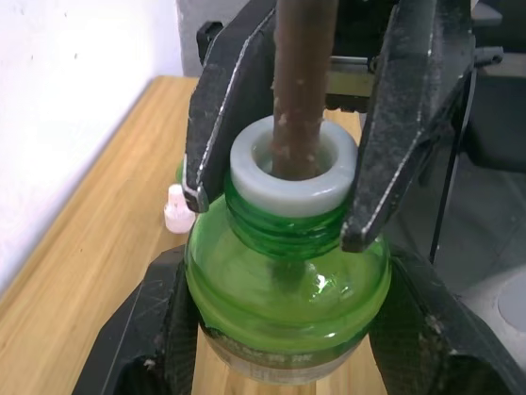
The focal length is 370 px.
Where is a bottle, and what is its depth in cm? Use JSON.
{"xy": [287, 304], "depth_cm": 6.4}
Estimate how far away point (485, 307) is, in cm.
29.6
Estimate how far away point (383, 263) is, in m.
0.070
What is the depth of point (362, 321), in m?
0.069
